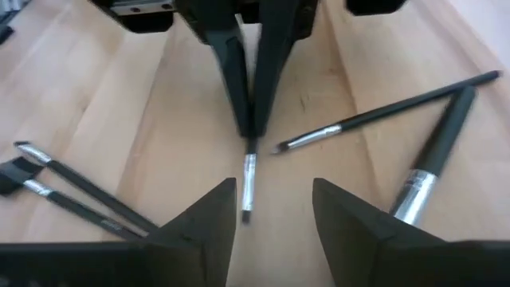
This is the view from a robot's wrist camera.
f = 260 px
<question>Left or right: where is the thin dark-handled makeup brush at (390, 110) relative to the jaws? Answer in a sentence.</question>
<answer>In the photo, the thin dark-handled makeup brush at (390, 110) is found to the right of the gripper.</answer>
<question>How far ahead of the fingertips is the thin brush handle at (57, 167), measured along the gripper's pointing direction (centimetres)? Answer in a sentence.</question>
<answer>The axial distance from the jaws to the thin brush handle at (57, 167) is 4.3 centimetres.</answer>
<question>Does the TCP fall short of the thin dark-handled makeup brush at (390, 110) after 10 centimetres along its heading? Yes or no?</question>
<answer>no</answer>
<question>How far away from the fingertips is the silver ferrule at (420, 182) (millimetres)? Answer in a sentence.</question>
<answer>The silver ferrule at (420, 182) sits 66 millimetres from the gripper's fingertips.</answer>
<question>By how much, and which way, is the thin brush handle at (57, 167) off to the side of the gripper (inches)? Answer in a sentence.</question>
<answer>The side offset from the fingertips to the thin brush handle at (57, 167) works out to 5.0 inches left.</answer>
